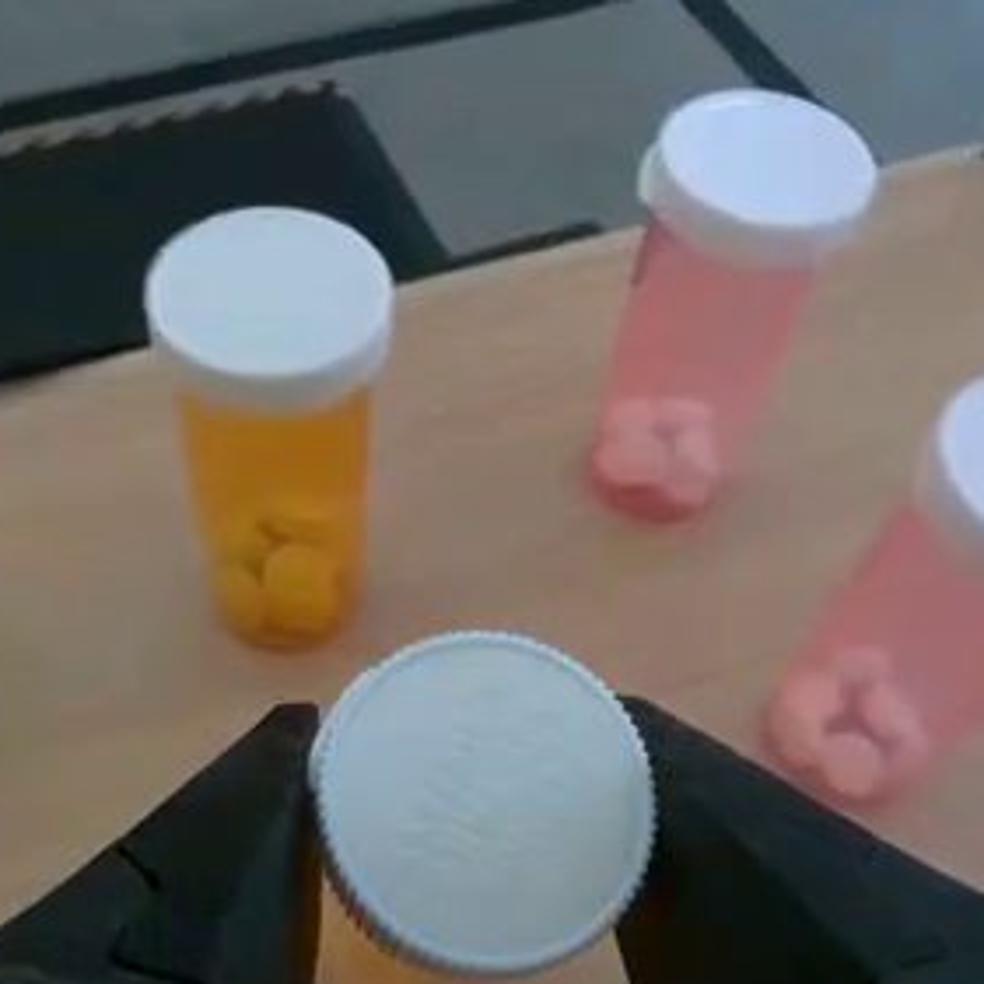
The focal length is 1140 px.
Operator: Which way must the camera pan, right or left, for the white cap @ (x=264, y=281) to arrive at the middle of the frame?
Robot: left
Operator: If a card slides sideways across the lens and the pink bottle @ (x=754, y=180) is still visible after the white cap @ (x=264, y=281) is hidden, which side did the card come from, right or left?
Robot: left
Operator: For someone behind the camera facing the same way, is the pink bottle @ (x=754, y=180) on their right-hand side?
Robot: yes
